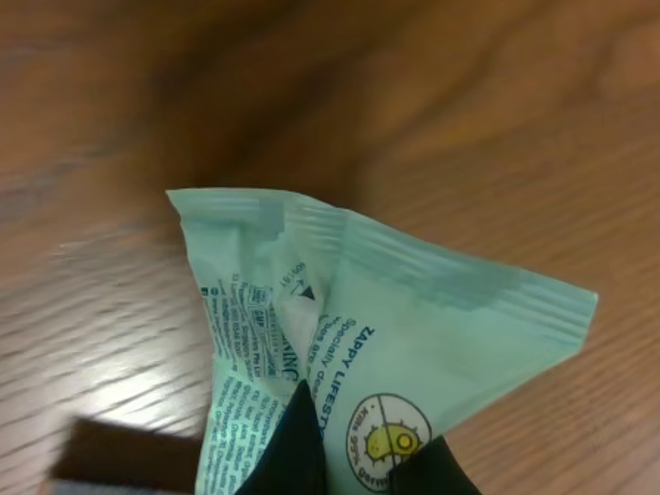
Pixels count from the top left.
Going by depth from the camera, is the point at <619, 363> the nearer one relative to the point at <230, 316>?
Options: Yes | No
No
What's the length of the vector from the point at <619, 363> to the point at <261, 186>?
Options: 14.1cm | 25.5cm | 46.0cm | 83.2cm
14.1cm
Distance of the point at <5, 61> from the lens?
Options: 10.8cm | 6.1cm
10.8cm
Is the point at <620, 305> more in the foreground than the point at <283, 19>?
Options: Yes | No
No
What's the distance to the point at <261, 186> from the camera position?
Options: 6.6cm | 3.5cm | 23.9cm | 12.5cm
12.5cm
In this photo, does the point at <497, 429> lie less than 30cm from the point the shot was taken from?
Options: Yes | No
Yes
